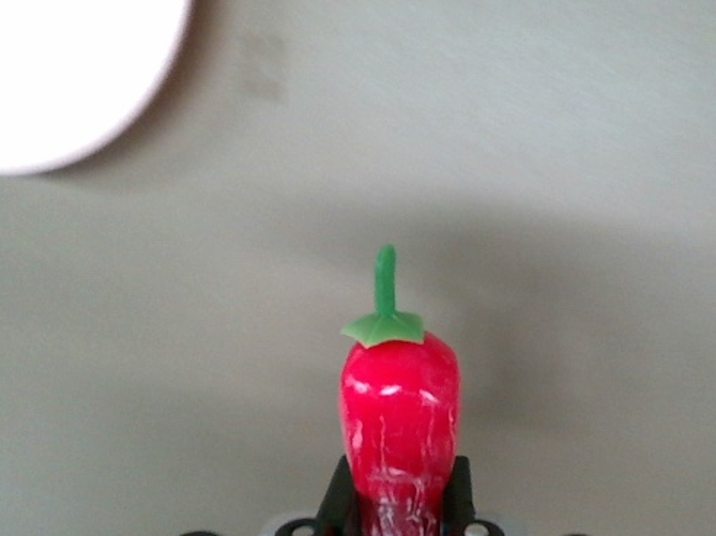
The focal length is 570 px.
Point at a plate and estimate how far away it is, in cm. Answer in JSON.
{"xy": [53, 35], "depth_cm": 26.2}
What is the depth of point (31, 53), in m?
0.27
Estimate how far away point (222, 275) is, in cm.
28.1
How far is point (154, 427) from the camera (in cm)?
30.3
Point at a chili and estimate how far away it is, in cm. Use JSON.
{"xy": [396, 408], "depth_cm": 13.2}
